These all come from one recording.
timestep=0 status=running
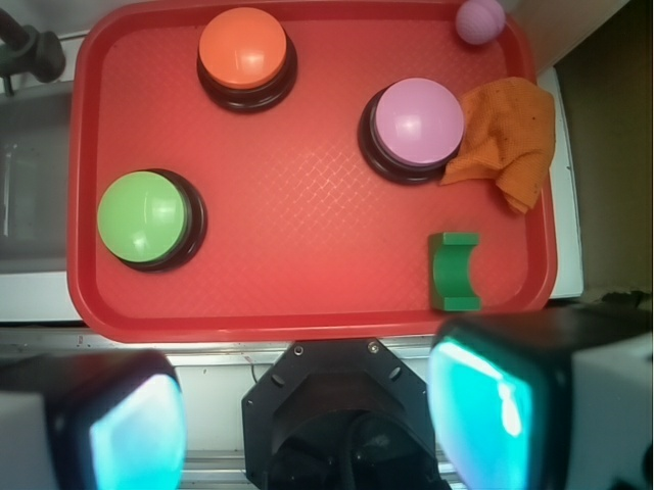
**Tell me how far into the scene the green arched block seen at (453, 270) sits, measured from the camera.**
10.7 inches.

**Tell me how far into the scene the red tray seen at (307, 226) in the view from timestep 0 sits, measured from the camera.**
11.3 inches.

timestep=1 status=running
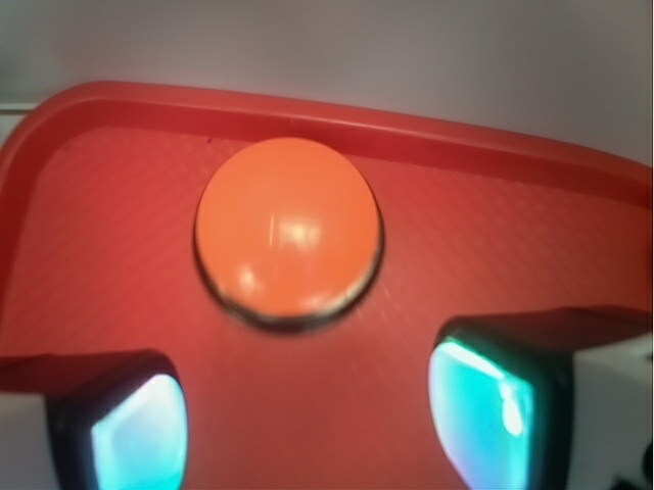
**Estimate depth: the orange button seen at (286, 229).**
5.0 inches.

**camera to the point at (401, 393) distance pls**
5.9 inches.

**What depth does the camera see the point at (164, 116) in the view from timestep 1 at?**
6.6 inches.

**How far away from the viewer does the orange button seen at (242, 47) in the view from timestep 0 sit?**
10.2 inches.

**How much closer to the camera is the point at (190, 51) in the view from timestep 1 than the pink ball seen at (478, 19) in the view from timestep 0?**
4.6 inches.

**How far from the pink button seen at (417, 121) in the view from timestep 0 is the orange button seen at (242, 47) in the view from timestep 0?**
5.9 inches.

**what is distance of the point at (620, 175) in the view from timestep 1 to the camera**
6.3 inches.

